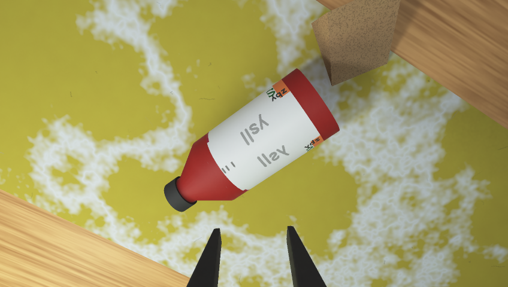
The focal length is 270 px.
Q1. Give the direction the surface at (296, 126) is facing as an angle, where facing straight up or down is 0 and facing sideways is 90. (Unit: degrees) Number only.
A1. 0

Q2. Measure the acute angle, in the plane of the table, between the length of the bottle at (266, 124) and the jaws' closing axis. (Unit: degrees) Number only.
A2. 35

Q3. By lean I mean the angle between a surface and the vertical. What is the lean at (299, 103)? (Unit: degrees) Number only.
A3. 66

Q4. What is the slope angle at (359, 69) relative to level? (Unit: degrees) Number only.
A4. 45

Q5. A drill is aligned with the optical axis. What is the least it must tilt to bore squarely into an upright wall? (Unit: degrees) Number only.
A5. 73

